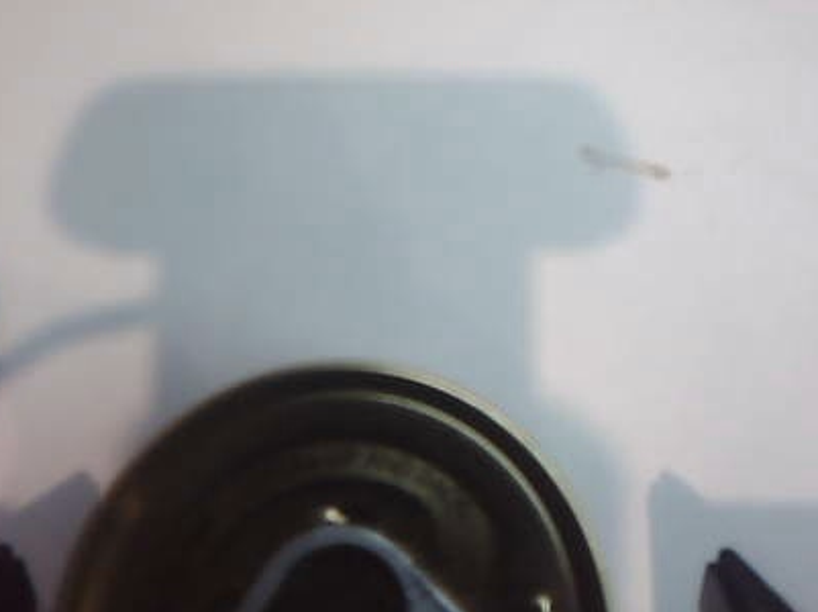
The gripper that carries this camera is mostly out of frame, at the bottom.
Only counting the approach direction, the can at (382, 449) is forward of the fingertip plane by 0.6 centimetres.
